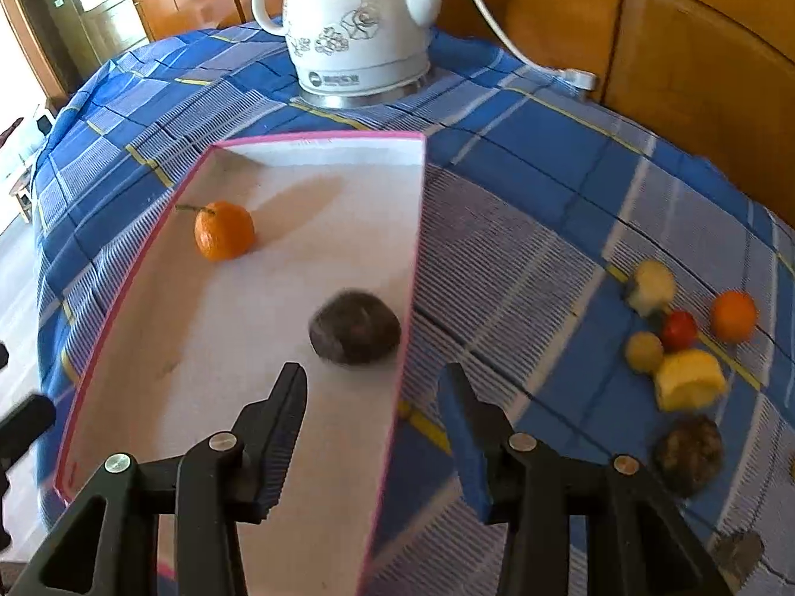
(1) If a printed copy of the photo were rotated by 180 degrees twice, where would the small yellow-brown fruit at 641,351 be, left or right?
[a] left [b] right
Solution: [b] right
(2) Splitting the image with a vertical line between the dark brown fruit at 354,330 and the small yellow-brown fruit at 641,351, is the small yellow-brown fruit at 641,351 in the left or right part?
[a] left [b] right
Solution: [b] right
